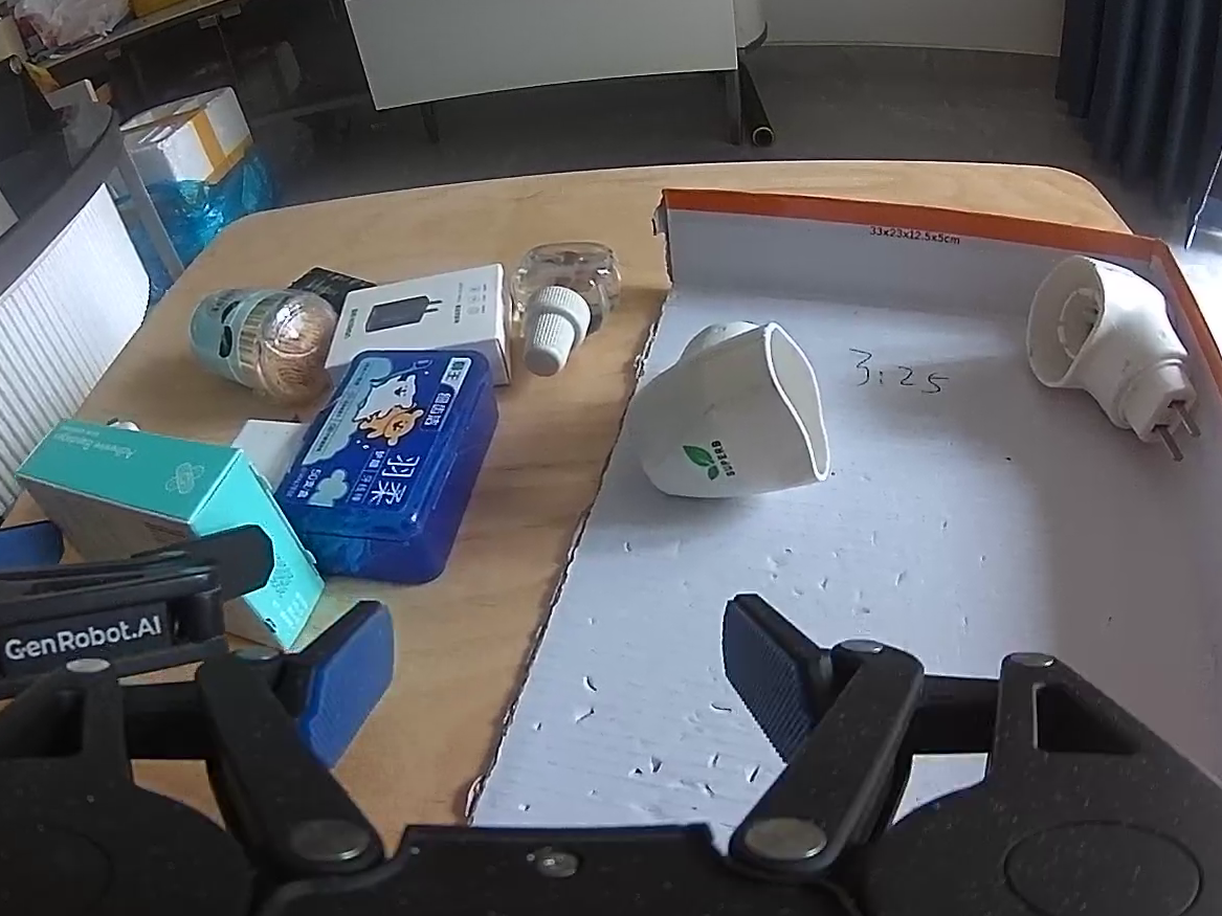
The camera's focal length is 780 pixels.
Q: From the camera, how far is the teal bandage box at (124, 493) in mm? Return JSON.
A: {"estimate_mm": 205}
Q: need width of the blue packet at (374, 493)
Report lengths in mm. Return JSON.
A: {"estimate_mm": 63}
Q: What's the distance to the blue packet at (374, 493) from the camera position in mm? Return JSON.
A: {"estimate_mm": 243}
